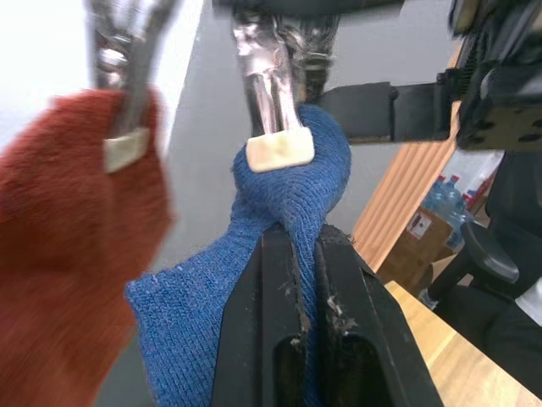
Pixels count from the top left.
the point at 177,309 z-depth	3.5 in
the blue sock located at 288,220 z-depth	3.5 in
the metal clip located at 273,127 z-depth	4.6 in
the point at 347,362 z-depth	2.4 in
